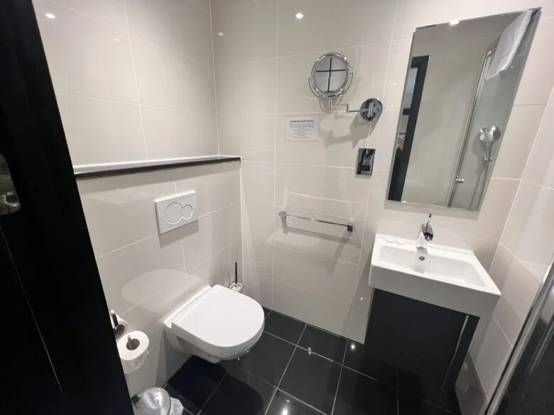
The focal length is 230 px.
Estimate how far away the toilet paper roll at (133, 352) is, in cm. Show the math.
Edges: (132, 331), (132, 372)
Actual size across the view ≈ 17.9 cm
Apparent size = 372 − 331 = 41 px
Distance from the camera = focal length × actual size ÷ apparent size = 230 × 17.9 ÷ 41 = 100.4 cm
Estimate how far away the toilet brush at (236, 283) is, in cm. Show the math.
Edges: (237, 261), (230, 289)
Actual size across the view ≈ 22.2 cm
Apparent size = √((237 − 230)² + (289 − 261)²) = 29 px
Distance from the camera = focal length × actual size ÷ apparent size = 230 × 22.2 ÷ 29 = 176.1 cm
